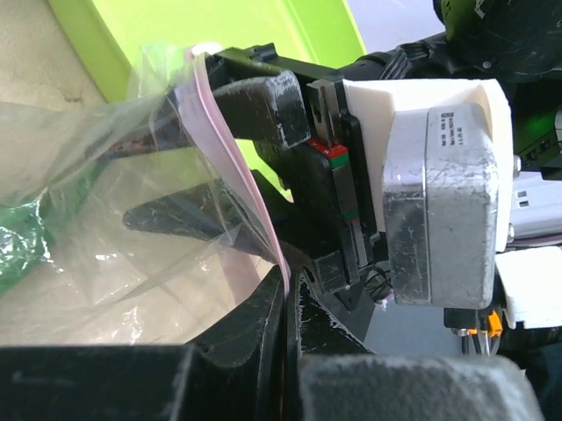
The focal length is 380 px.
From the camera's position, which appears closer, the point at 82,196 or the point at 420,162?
the point at 420,162

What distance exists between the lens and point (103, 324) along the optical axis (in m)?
0.294

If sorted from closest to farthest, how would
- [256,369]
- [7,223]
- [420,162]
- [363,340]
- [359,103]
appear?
[256,369] < [420,162] < [359,103] < [7,223] < [363,340]

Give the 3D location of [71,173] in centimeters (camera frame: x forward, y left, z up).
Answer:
(28.9, 15.4, 2.7)

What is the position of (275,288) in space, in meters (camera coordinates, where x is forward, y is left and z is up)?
(0.115, 0.002, -0.024)

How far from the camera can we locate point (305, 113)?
12.4cm

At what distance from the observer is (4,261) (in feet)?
0.825

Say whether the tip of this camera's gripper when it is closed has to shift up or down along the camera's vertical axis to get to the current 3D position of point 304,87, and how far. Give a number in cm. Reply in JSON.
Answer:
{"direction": "up", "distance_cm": 6.9}

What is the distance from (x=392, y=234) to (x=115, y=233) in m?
0.263

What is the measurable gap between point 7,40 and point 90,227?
0.439 ft

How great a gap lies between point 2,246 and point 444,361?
0.291 meters

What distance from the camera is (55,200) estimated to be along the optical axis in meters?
0.279

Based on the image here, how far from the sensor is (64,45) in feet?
0.946

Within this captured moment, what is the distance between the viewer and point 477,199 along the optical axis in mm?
77

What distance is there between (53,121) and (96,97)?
36 mm

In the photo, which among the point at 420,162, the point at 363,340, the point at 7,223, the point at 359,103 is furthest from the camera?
the point at 363,340

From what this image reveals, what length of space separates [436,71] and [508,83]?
1.29 inches

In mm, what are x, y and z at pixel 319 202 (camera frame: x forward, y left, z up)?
(142, -15, 3)

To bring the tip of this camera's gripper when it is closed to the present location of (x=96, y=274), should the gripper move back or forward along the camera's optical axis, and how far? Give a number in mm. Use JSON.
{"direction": "forward", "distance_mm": 145}

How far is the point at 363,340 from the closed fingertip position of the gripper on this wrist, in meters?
0.374

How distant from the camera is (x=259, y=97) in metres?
0.123

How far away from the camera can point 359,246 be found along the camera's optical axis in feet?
0.479

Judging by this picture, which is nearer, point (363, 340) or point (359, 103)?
point (359, 103)

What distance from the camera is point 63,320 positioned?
27.2cm

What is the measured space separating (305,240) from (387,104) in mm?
65

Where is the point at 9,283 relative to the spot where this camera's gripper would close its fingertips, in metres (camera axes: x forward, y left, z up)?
(0.102, 0.175, -0.021)

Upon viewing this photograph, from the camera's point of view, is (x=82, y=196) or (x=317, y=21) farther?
(x=317, y=21)
